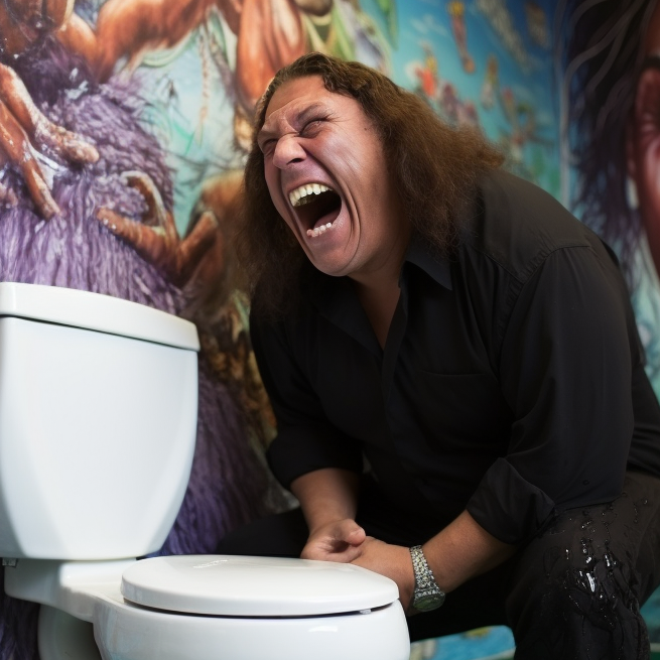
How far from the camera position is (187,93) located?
167cm

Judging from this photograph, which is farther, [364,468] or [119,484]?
[364,468]

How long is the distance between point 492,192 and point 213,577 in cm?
67

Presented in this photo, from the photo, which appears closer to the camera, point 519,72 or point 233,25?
point 233,25

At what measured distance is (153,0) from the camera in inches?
63.8

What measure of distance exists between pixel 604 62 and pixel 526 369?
4.75 ft

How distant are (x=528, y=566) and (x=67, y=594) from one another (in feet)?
1.89

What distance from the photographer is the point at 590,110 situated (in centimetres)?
245

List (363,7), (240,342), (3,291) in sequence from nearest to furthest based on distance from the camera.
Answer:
(3,291) → (240,342) → (363,7)

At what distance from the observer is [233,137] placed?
1.75 metres

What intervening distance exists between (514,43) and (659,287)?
0.74 m

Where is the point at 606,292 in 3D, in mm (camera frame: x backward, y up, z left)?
(-1251, 48, -359)

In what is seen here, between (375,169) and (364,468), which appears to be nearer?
(375,169)

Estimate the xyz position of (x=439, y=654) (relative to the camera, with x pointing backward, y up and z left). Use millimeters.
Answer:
(-1952, -673, -228)

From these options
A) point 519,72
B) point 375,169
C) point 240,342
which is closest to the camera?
point 375,169

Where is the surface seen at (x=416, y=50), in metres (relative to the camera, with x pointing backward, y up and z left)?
(-2.18, 0.62, -0.19)

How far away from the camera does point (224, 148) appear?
1727 mm

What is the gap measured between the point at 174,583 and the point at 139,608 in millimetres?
58

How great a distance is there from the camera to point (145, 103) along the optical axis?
1.59 m

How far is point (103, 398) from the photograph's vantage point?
4.18 ft

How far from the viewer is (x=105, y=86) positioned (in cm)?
153

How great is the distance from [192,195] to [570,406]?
78cm

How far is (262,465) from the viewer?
1709 millimetres
